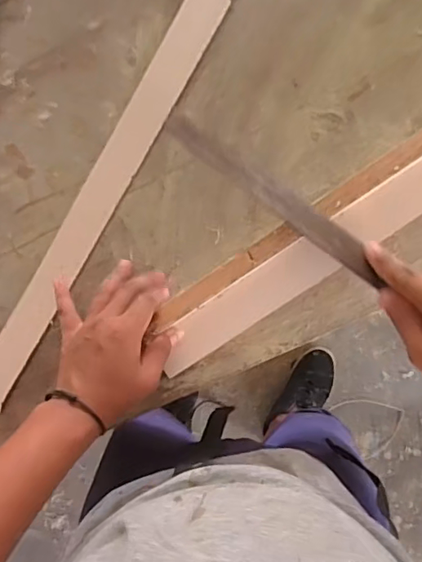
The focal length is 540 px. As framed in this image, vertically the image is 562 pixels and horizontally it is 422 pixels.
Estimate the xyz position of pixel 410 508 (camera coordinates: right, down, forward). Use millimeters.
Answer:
(495, 570, 1253)

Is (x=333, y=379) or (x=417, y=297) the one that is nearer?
(x=417, y=297)

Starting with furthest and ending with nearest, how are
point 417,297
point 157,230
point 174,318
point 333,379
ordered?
point 333,379, point 157,230, point 174,318, point 417,297

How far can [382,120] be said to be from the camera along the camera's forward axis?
523 millimetres

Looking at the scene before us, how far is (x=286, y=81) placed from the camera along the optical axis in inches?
20.86

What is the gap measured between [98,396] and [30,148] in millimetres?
258

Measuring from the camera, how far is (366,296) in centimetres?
50.9

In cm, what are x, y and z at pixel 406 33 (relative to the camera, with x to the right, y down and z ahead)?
(17.3, -21.0, 53.0)

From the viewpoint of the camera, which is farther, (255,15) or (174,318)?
(255,15)

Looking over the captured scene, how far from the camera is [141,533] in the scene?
1.035 ft

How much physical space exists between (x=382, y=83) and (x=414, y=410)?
0.957 metres

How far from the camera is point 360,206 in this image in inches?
19.90

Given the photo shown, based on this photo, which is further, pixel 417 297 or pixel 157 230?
pixel 157 230

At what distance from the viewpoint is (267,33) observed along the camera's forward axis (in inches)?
21.01

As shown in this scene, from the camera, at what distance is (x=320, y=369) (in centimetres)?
125.1

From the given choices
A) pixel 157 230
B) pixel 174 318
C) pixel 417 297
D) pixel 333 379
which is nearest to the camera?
pixel 417 297

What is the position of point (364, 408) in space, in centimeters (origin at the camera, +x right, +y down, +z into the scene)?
(37.4, 31.9, 127.4)

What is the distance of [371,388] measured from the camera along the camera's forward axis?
4.200ft

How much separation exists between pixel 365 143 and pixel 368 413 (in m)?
0.910

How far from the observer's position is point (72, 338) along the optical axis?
46.1 centimetres

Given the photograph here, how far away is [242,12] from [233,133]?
105mm

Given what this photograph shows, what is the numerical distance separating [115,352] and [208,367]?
110 millimetres

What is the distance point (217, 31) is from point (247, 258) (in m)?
0.211
